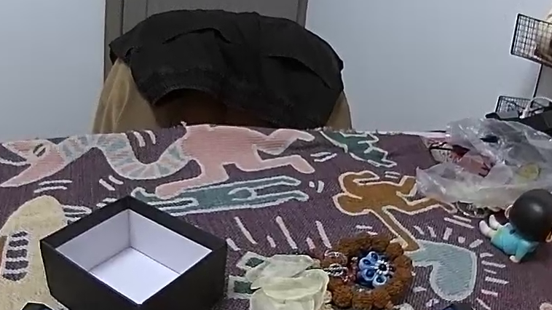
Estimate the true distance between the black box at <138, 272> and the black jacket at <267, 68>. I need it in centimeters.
60.8

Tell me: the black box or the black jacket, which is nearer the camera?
black box

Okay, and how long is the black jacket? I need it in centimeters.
49.8

